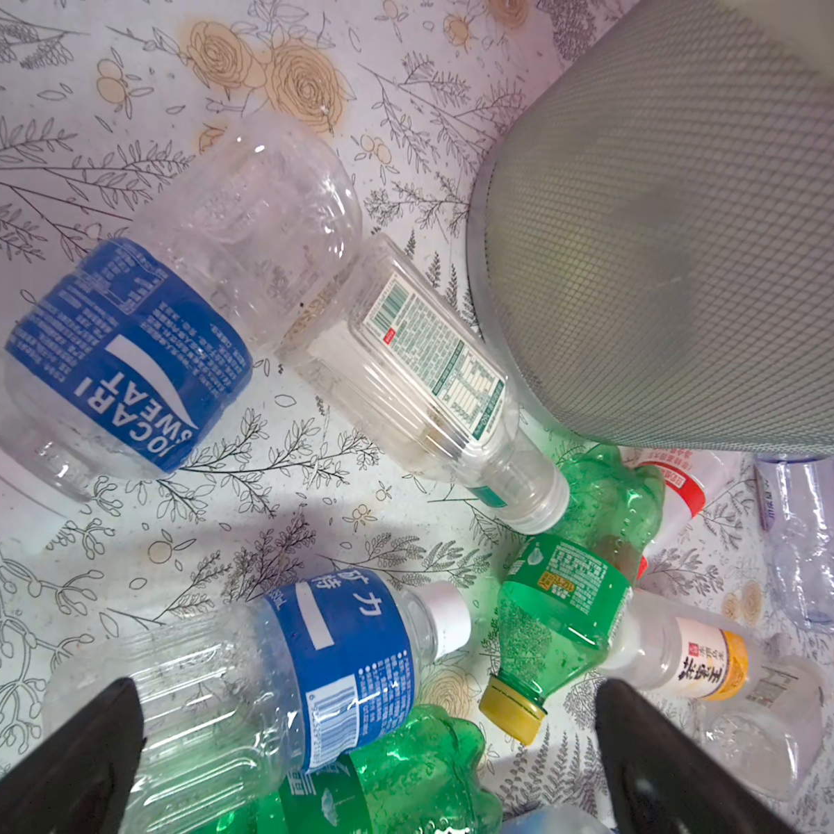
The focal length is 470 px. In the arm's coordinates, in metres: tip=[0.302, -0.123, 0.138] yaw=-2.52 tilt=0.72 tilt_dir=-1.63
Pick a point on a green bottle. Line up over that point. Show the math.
Green bottle: pixel (574, 568)
Spot straight below the gripper: (225, 580)
Gap right in the image ~ 0.168 m
Gap up in the image ~ -0.003 m
Image right, in the arm's axes = (cos(yaw), sin(yaw)) = (cos(-2.52), sin(-2.52)) = (-0.813, -0.582)
Image up, in the arm's axes = (-sin(yaw), cos(yaw)) = (0.582, -0.813)
Move = gap right * image right + gap up * image up = 0.168 * (-0.813, -0.582) + (-0.003) * (0.582, -0.813) = (-0.138, -0.095) m
New position = tip + move = (0.302, -0.123) + (-0.138, -0.095) = (0.164, -0.218) m
Length of the move = sqrt((-0.138)**2 + (-0.095)**2) = 0.168 m
Lined up already (within 0.02 m)? 0.168 >= 0.02, so no
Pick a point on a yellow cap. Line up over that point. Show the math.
Yellow cap: pixel (504, 705)
Spot straight below the gripper: (225, 580)
Gap right in the image ~ 0.133 m
Gap up in the image ~ -0.067 m
Image right, in the arm's axes = (cos(yaw), sin(yaw)) = (cos(-2.52), sin(-2.52)) = (-0.813, -0.582)
Image up, in the arm's axes = (-sin(yaw), cos(yaw)) = (0.582, -0.813)
Move = gap right * image right + gap up * image up = 0.133 * (-0.813, -0.582) + (-0.067) * (0.582, -0.813) = (-0.147, -0.023) m
New position = tip + move = (0.302, -0.123) + (-0.147, -0.023) = (0.155, -0.146) m
Length of the move = sqrt((-0.147)**2 + (-0.023)**2) = 0.149 m
Lined up already (within 0.02 m)? 0.149 >= 0.02, so no
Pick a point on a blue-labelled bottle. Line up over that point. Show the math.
Blue-labelled bottle: pixel (129, 352)
Spot straight below the gripper: (225, 580)
Gap right in the image ~ -0.043 m
Gap up in the image ~ 0.077 m
Image right, in the arm's axes = (cos(yaw), sin(yaw)) = (cos(-2.52), sin(-2.52)) = (-0.813, -0.582)
Image up, in the arm's axes = (-sin(yaw), cos(yaw)) = (0.582, -0.813)
Move = gap right * image right + gap up * image up = -0.043 * (-0.813, -0.582) + 0.077 * (0.582, -0.813) = (0.080, -0.038) m
New position = tip + move = (0.302, -0.123) + (0.080, -0.038) = (0.382, -0.161) m
Length of the move = sqrt(0.080**2 + (-0.038)**2) = 0.089 m
Lined up already (within 0.02 m)? 0.089 >= 0.02, so no
